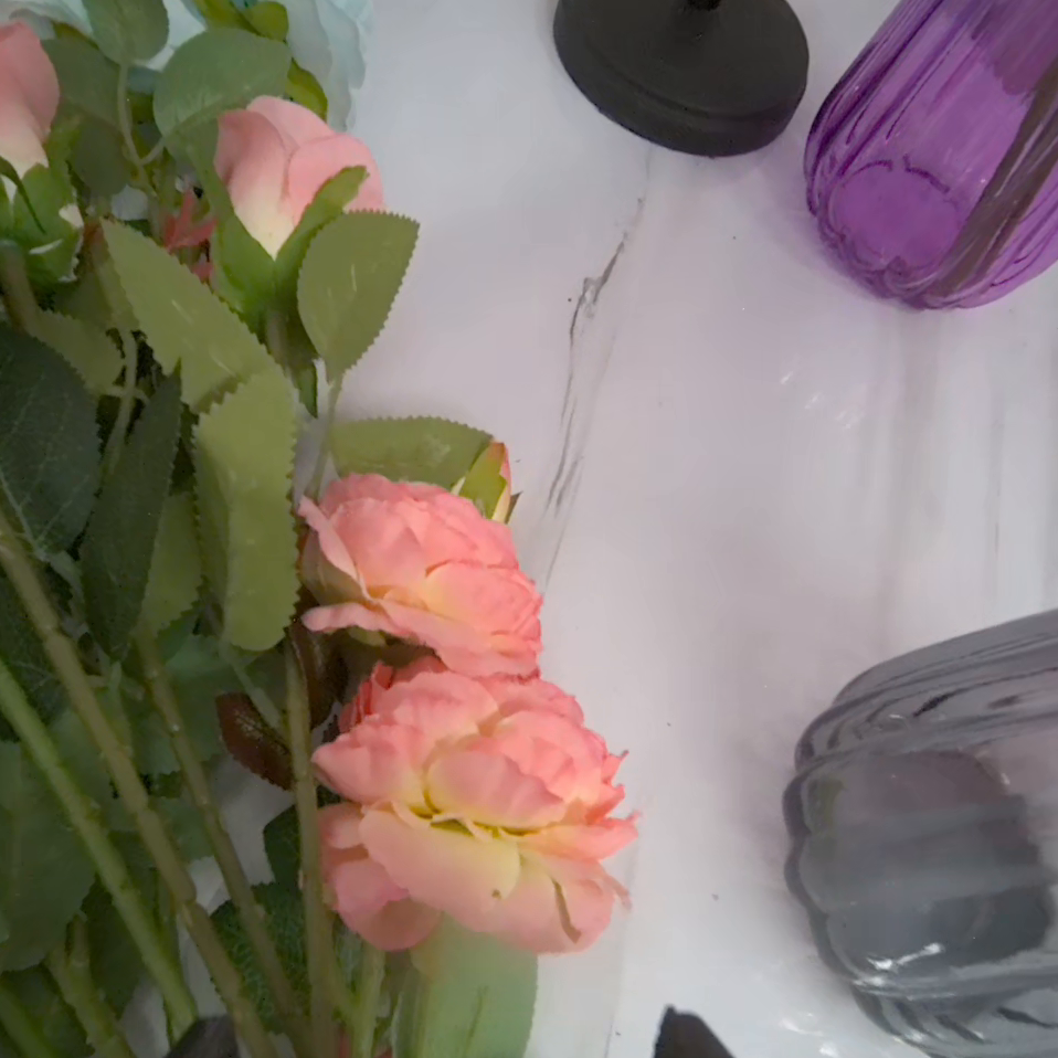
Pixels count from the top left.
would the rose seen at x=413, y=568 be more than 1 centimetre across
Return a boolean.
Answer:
true
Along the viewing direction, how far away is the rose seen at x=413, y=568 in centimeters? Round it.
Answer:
roughly 15 centimetres
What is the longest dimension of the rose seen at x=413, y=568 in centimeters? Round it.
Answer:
roughly 5 centimetres
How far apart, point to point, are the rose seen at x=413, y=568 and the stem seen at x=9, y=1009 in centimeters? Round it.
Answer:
roughly 11 centimetres
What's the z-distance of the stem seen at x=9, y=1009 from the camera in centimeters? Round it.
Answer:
roughly 15 centimetres
